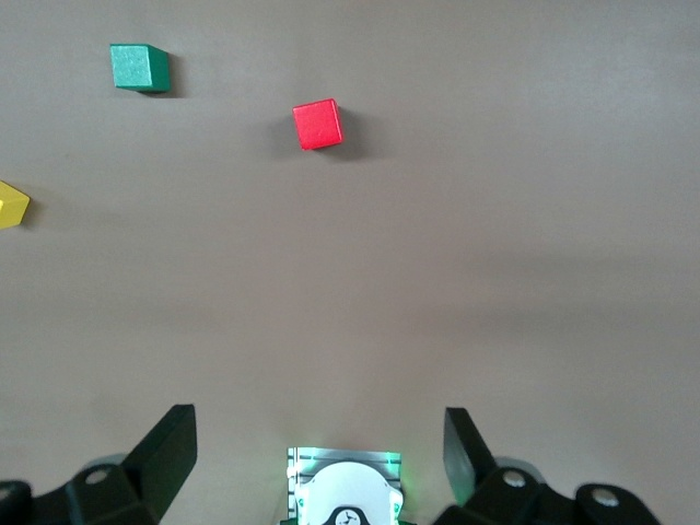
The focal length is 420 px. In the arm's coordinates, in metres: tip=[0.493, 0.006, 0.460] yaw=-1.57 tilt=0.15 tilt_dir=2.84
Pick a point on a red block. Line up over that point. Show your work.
Red block: pixel (317, 124)
Going straight down, the gripper lands at: (356, 224)
Error right in the picture: about -0.044 m
Error up in the picture: about 0.134 m
Picture right, in the arm's axes = (cos(yaw), sin(yaw)) = (cos(-1.57), sin(-1.57)) = (0.001, -1.000)
Picture up, in the arm's axes = (-sin(yaw), cos(yaw)) = (1.000, 0.001)
Move = error right * picture right + error up * picture up = -0.044 * (0.001, -1.000) + 0.134 * (1.000, 0.001) = (0.134, 0.044) m
Goal = tip + move = (0.493, 0.006) + (0.134, 0.044) = (0.627, 0.050) m
Distance to move = sqrt(0.134^2 + 0.044^2) = 0.141 m
Already lined up (within 0.02 m)? 0.141 >= 0.02, so no
